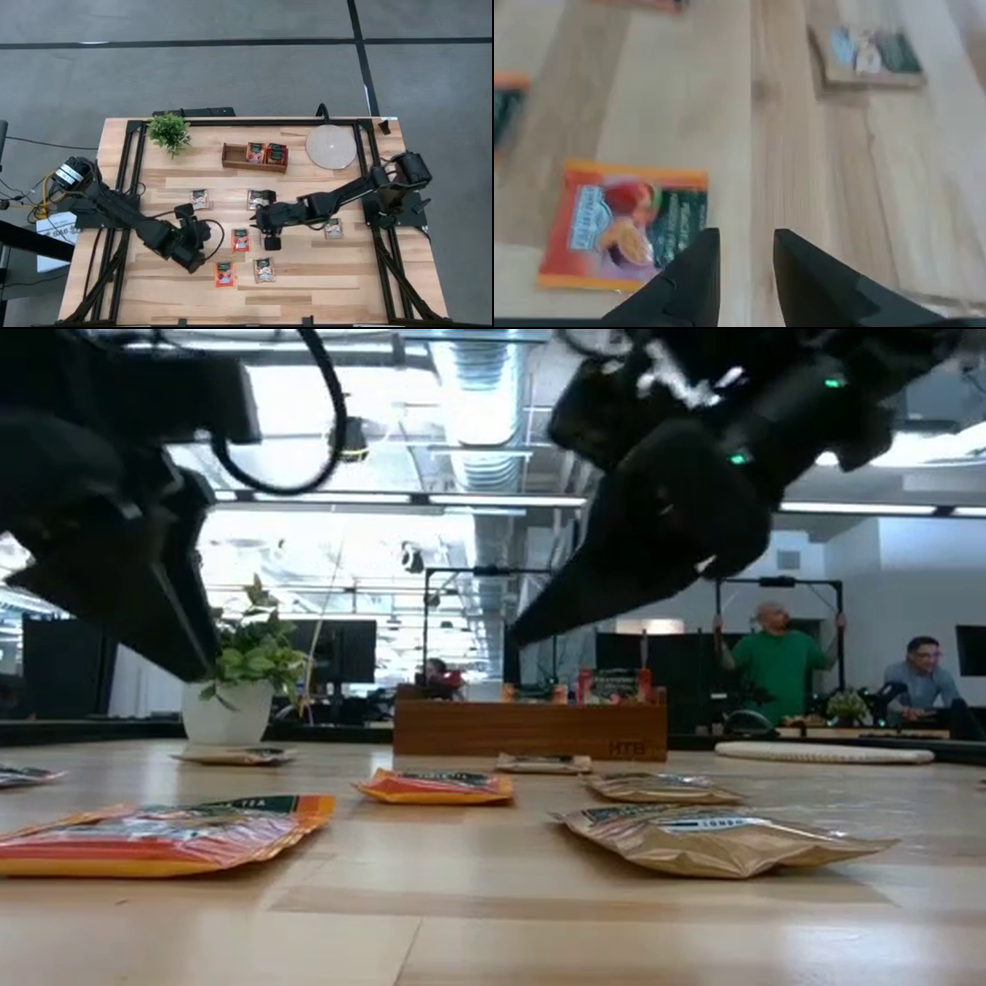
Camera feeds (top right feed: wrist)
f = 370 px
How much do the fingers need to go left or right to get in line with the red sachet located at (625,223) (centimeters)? Left 5.3cm
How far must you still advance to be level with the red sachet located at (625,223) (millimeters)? 65mm
